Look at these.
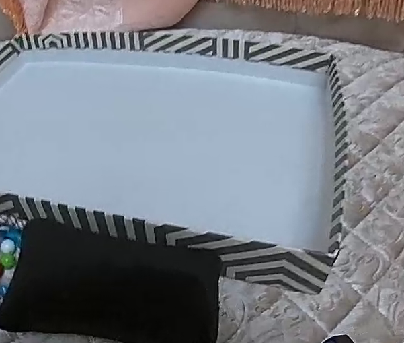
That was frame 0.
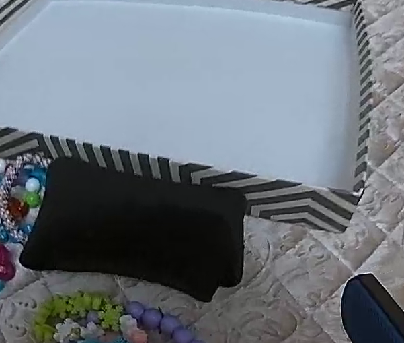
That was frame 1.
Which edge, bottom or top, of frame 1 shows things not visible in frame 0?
Bottom

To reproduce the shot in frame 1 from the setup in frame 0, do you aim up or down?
Down

